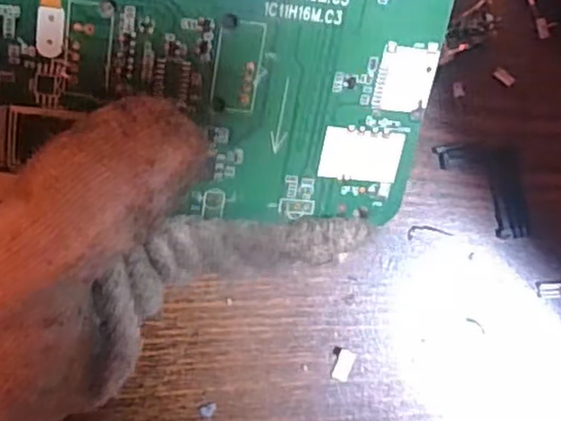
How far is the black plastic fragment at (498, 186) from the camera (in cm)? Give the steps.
Endpoints: (433, 148), (529, 234)
Physical span ≈ 4.8 cm
Span in the image = sqrt((529 - 433)^2 + (234 - 148)^2) = 129 px
Focal length ≈ 660 px
Distance = focal length * physical span / span in the image = 660 * 4.8 / 129 = 24.6 cm
